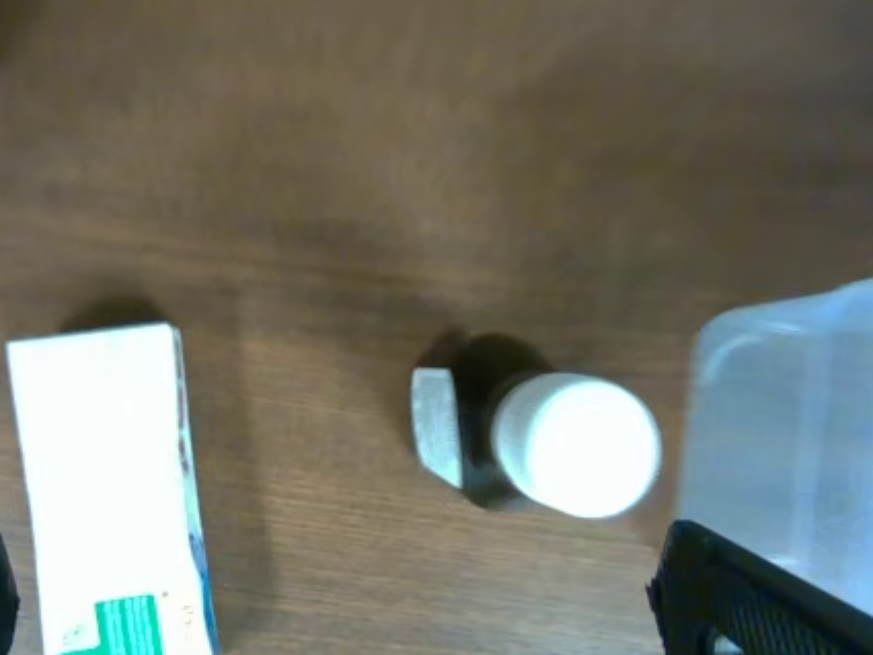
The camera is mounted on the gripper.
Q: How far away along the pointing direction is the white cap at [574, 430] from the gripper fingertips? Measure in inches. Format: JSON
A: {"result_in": 1.8}
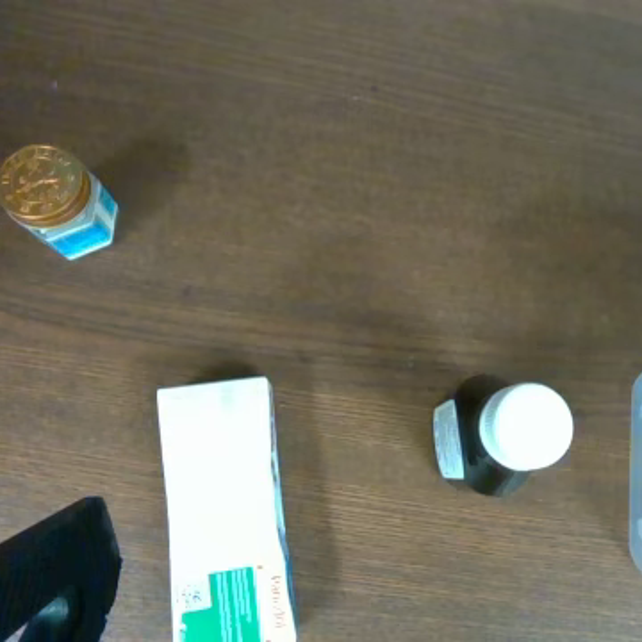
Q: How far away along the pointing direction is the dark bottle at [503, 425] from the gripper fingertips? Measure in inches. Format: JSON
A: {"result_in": 3.7}
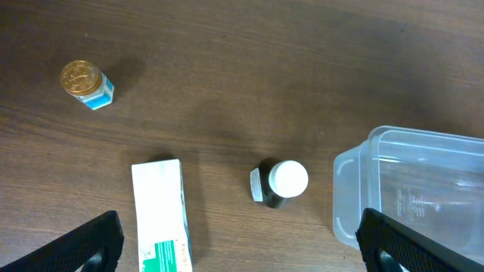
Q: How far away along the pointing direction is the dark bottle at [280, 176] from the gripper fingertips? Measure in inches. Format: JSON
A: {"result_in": 3.8}
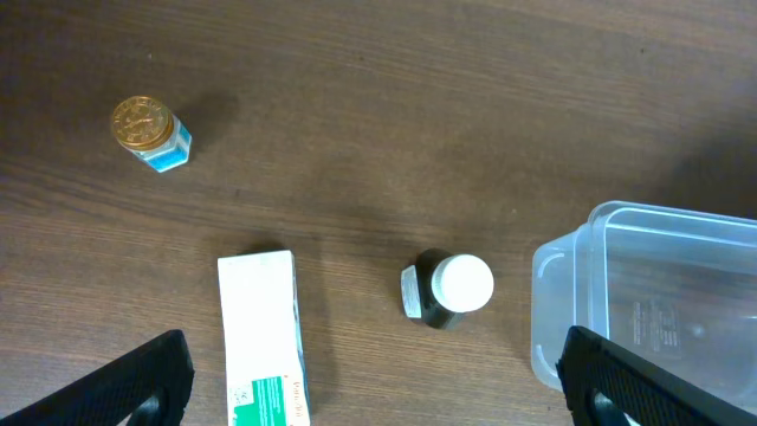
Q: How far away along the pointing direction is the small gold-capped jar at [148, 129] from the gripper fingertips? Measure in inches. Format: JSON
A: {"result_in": 7.6}
